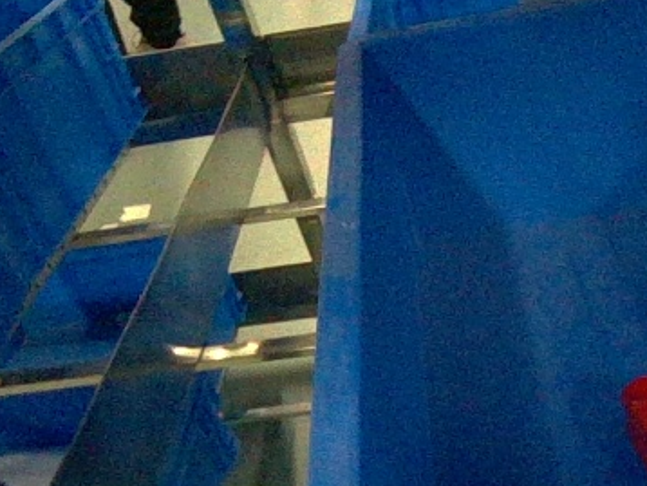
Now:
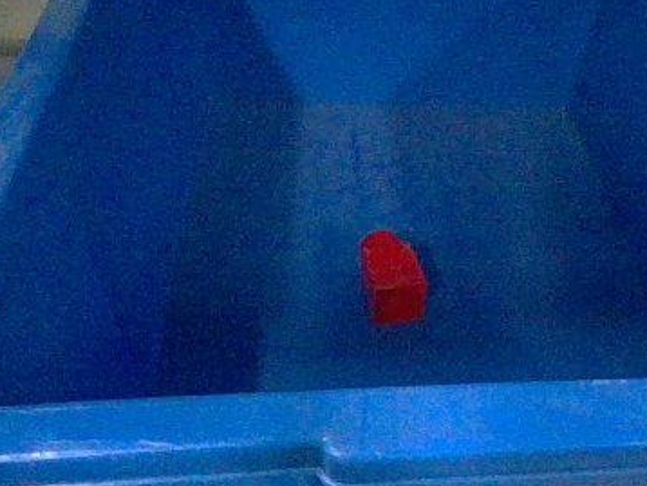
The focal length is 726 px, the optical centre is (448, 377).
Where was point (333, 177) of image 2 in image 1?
[562, 312]
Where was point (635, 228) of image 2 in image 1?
out of view
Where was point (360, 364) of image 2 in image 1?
out of view
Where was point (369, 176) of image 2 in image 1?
[600, 302]
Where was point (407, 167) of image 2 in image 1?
[635, 285]
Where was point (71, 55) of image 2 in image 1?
[365, 298]
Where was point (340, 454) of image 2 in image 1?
out of view
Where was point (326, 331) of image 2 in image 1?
out of view
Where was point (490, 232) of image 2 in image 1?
out of view
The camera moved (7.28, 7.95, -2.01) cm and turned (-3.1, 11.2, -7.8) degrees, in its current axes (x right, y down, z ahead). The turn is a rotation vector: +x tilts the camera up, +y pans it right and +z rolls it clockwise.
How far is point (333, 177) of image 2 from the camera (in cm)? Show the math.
In image 1: (562, 312)
Lens distortion: small
Corrected for the turn = (562, 312) rotated by (3.1, -11.2, 7.8) degrees = (430, 280)
Disparity in y = 280 − 177 = 103 px
Pixels from centre = 280 − 377 = -97 px
Depth = (focal length × move down − pixels from centre × move ahead) / disparity = (726 × 7.95 − (-97) × (-2.01)) / 103 = (5771.7 − 194.97) / 103 = 5576.73 / 103 = 54.1 cm
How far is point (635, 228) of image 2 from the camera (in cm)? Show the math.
In image 1: out of view, so can't triangulate
Depth ≈ 50.7 cm
